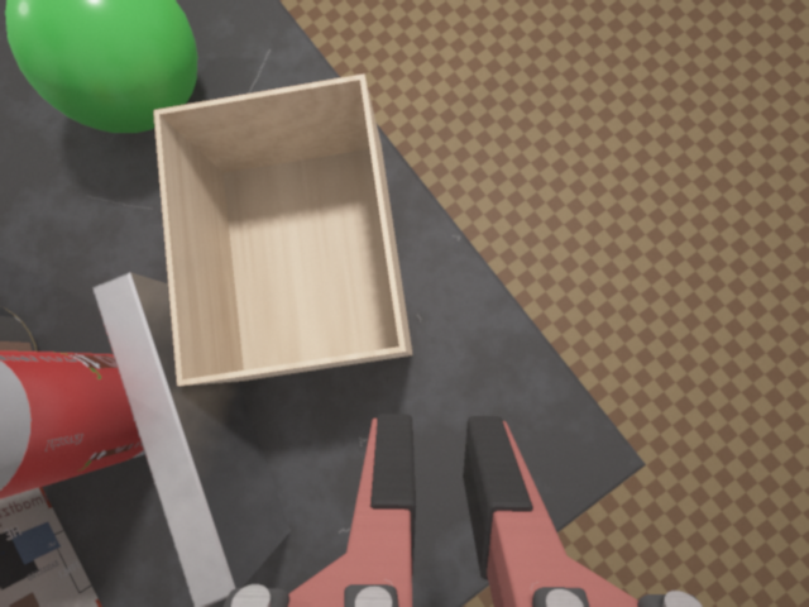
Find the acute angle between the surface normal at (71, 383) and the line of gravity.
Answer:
90 degrees.
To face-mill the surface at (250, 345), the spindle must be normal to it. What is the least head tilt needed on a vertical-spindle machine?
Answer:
0 degrees.
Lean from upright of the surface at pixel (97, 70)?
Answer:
40 degrees.
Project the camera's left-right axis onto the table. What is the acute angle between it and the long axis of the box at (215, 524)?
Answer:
68 degrees.
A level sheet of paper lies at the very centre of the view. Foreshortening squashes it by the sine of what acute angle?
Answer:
82 degrees.
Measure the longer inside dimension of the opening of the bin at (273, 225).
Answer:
9 cm.
